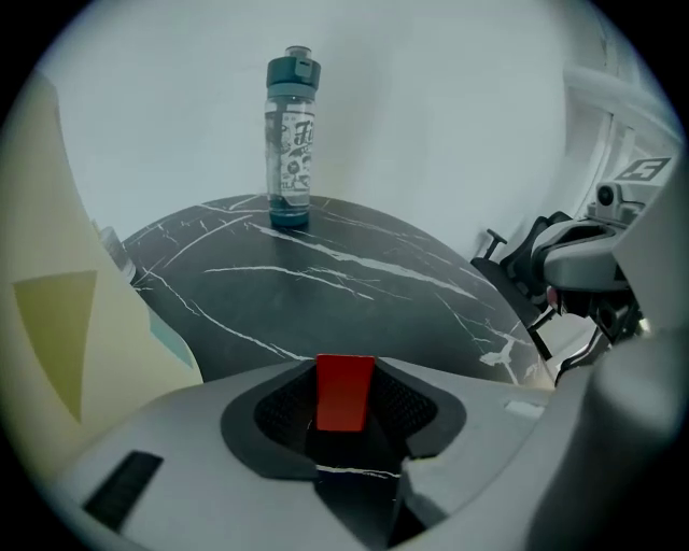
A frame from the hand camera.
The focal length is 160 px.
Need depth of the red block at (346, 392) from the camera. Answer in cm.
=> Approximately 9.5 centimetres
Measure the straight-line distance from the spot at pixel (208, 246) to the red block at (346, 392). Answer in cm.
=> Approximately 25.7 centimetres
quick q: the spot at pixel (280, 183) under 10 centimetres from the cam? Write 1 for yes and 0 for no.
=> 0
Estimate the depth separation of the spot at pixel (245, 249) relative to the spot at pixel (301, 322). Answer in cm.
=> Approximately 6.2 centimetres
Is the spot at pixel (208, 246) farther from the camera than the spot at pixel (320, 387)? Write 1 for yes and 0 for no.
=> 1
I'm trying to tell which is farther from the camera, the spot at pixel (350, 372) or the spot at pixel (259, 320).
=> The spot at pixel (259, 320)
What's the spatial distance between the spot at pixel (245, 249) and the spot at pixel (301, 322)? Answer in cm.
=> Approximately 14.1 centimetres
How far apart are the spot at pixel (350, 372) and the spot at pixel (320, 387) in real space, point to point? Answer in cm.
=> Approximately 2.3 centimetres
